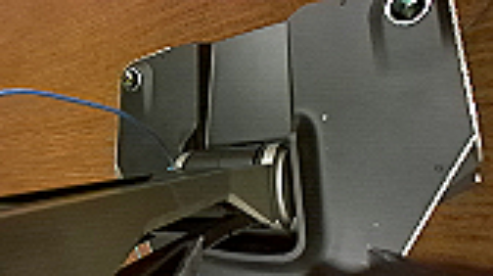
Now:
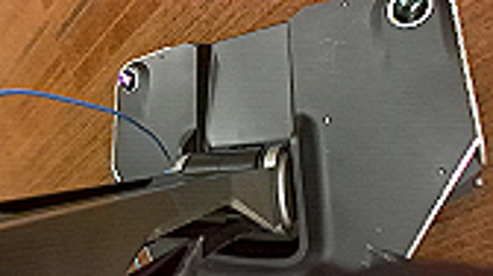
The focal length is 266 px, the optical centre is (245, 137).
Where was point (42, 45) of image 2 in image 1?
out of view
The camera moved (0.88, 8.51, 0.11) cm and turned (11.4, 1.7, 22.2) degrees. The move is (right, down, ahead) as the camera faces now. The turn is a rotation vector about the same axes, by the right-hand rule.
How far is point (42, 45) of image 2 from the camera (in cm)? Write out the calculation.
In image 1: out of view, so can't triangulate
Depth by eye ≈ 112.7 cm
